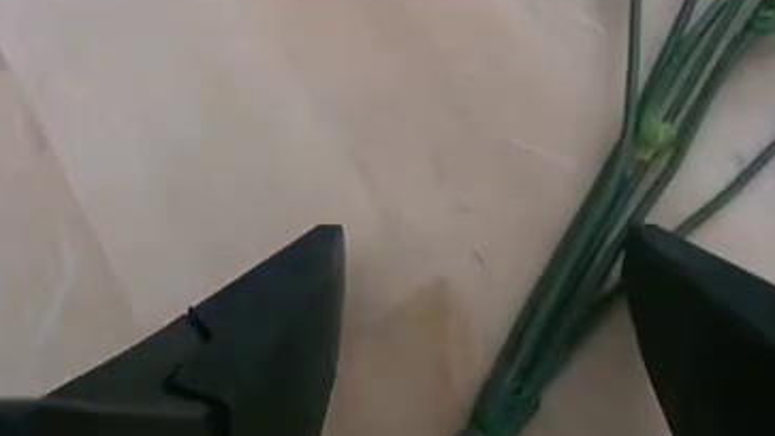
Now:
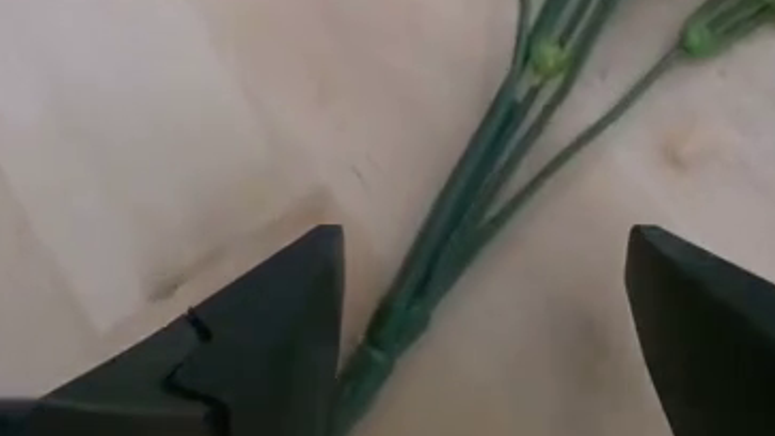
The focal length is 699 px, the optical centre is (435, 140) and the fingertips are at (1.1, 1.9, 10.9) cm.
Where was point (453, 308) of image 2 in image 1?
[569, 395]
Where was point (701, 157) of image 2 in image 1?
out of view
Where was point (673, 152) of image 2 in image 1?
out of view
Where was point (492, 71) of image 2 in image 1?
[604, 148]
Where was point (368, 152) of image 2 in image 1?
[490, 240]
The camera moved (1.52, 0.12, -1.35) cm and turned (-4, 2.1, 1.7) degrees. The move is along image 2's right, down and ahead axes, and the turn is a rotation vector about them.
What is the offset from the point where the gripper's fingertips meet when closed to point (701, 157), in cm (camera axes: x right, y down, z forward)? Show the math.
In image 1: out of view, so can't triangulate
Depth by eye ≈ 12.4 cm
Right of the camera = (x - centre x) · depth / focal length = (701 - 435) · 12.4 / 699 = 4.7 cm
Down from the camera = (y - centre y) · depth / focal length = (157 - 140) · 12.4 / 699 = 0.3 cm
Offset = (right, down, depth) - fingertips = (4.7, 0.3, 12.4) - (1.1, 1.9, 10.9) = (3.6, -1.6, 1.5) cm
Between the fingers? no
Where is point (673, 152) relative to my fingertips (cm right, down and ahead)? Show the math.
In image 1: out of view, so can't triangulate
Depth by eye ≈ 12.5 cm
Right of the camera = (x - centre x) · depth / focal length = (673 - 435) · 12.5 / 699 = 4.3 cm
Down from the camera = (y - centre y) · depth / focal length = (152 - 140) · 12.5 / 699 = 0.2 cm
Offset = (right, down, depth) - fingertips = (4.3, 0.2, 12.5) - (1.1, 1.9, 10.9) = (3.2, -1.7, 1.6) cm
Between the fingers? no
